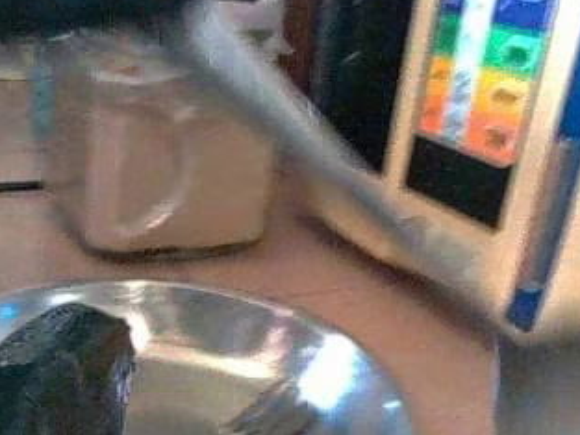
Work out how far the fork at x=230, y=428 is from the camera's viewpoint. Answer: 279 millimetres.
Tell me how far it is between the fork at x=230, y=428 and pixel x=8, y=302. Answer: 97 millimetres.
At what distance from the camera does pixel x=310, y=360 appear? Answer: 300 millimetres.
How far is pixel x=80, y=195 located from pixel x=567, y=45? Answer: 256 millimetres.
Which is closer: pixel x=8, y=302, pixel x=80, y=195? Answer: Pixel x=8, y=302.
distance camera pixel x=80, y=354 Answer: 82 millimetres.
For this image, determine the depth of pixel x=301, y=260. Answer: 446 millimetres.
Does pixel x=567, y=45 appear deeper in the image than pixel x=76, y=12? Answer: Yes.
